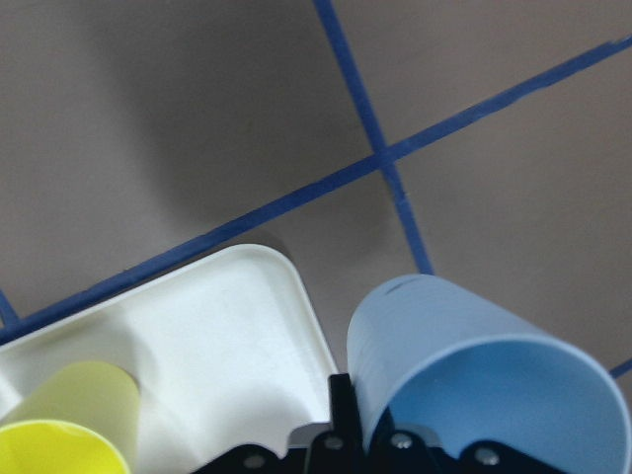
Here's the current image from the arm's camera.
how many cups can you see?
two cups
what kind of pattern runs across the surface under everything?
it has blue lines that cross each other like a grid.
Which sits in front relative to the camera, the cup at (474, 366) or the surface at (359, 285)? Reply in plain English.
The nearer to the camera, of the cup at (474, 366) and the surface at (359, 285), is the cup at (474, 366).
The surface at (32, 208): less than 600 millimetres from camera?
yes
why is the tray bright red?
the tray isn't red, it's white.
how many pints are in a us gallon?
there are 8 pints in a us gallon.
